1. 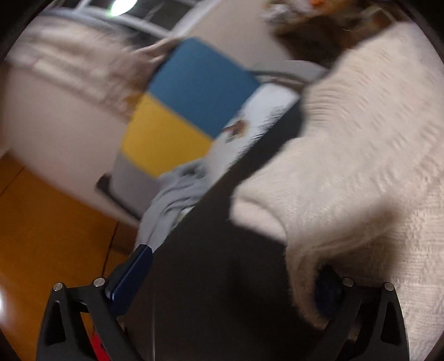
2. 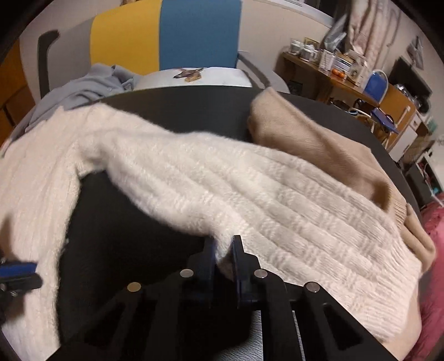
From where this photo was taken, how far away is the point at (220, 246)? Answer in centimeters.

10.2 centimeters.

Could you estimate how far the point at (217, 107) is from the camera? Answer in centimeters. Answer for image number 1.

59.4 centimeters.

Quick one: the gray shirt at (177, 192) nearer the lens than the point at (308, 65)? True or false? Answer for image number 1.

False.

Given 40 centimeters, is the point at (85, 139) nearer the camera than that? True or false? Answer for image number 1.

False.

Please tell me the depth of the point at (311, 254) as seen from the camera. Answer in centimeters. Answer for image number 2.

10.0 centimeters.

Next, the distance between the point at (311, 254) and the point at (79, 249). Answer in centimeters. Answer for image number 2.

18.6 centimeters.

